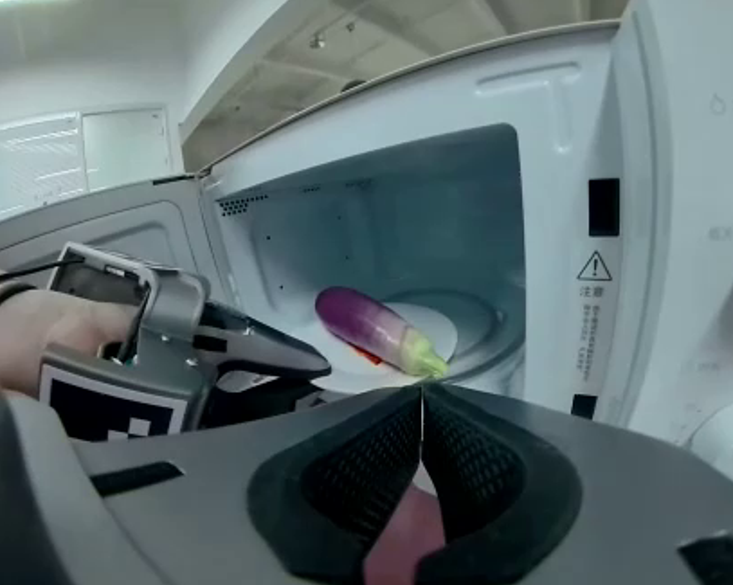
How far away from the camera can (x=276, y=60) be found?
115.53 inches

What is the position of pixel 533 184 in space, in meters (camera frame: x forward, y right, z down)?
(0.081, 0.060, -0.039)

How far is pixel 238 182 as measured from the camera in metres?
0.205

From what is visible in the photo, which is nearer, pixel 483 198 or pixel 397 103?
pixel 397 103

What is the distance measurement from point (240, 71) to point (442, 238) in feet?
7.792

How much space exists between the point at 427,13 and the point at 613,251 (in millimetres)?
4240

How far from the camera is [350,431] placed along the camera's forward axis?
0.079 metres

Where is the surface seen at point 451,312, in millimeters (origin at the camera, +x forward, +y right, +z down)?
(299, 94, 24)

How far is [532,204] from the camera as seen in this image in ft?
0.277

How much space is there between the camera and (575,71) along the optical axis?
0.055 meters

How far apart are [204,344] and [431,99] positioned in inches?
6.85

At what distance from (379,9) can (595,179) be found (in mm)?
3940

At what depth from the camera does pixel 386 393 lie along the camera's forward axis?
10.1 cm

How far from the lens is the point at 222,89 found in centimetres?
192.1

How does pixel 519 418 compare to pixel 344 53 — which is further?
pixel 344 53

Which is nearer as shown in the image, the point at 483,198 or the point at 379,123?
the point at 379,123

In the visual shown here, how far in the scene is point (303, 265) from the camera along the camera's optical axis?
345 mm

